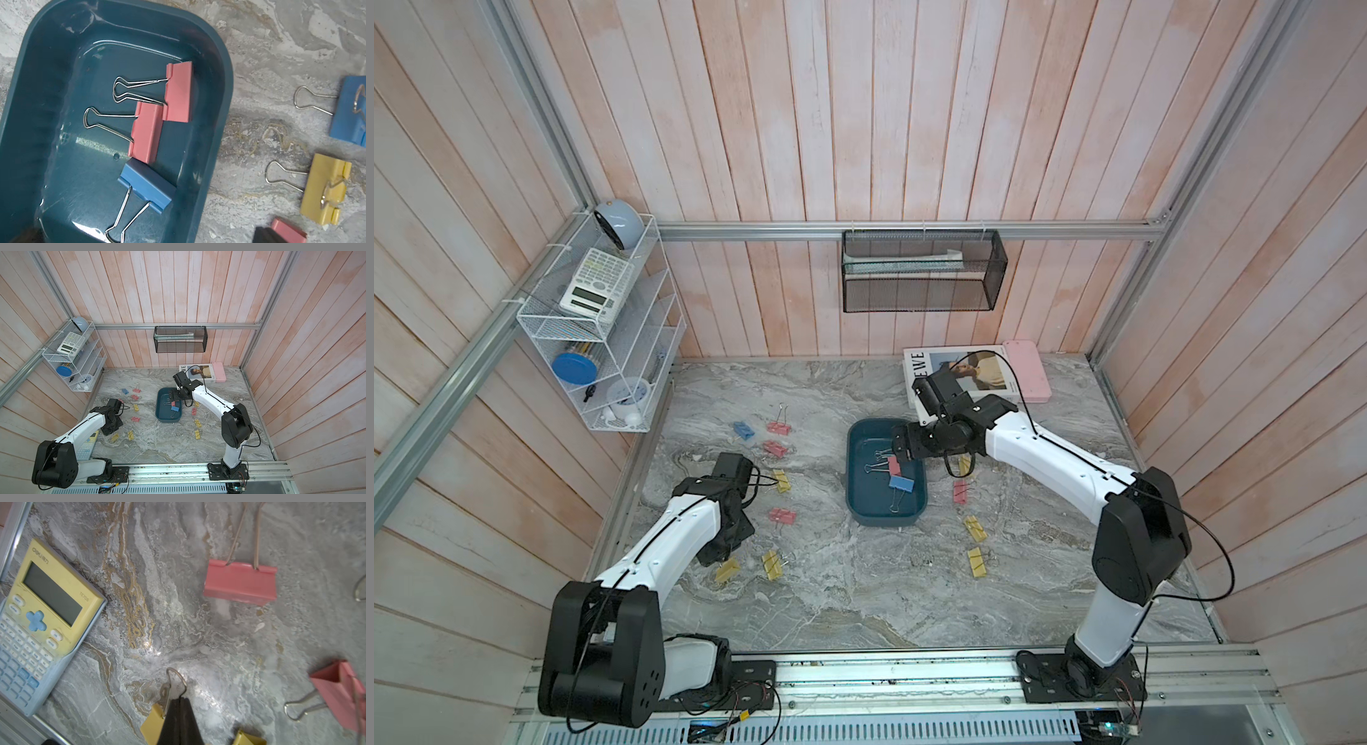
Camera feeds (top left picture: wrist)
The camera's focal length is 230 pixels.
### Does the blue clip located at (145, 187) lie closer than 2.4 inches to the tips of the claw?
no

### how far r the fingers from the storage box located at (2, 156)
6.0 inches

